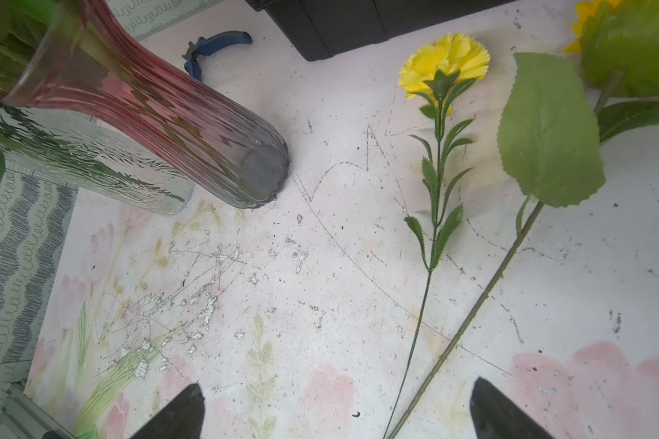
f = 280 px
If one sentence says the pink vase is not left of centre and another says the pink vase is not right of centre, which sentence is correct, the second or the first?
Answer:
The second
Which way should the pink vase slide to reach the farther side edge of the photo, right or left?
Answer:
Right
